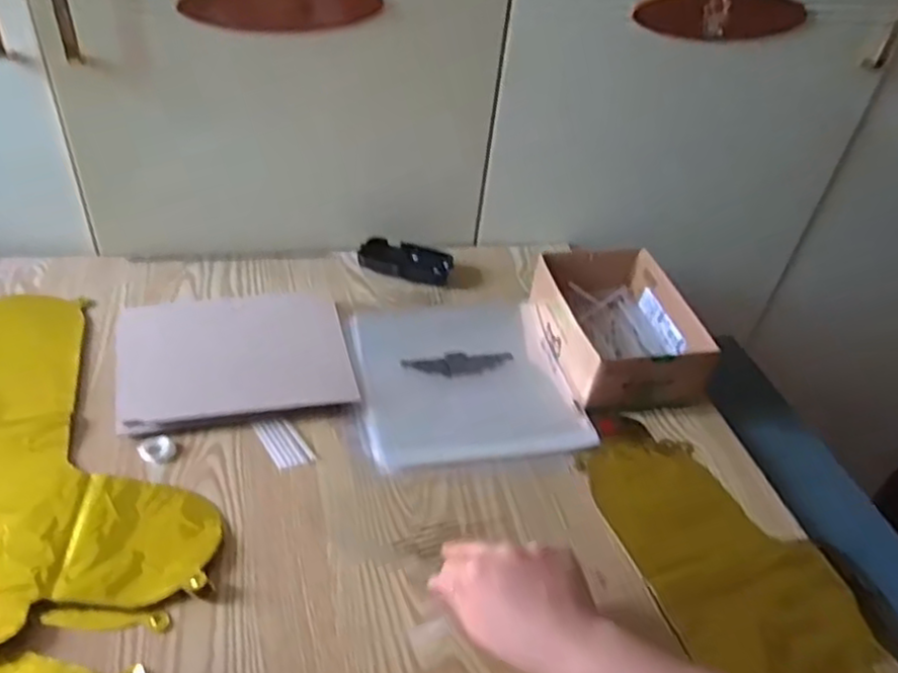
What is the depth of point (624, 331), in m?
0.683
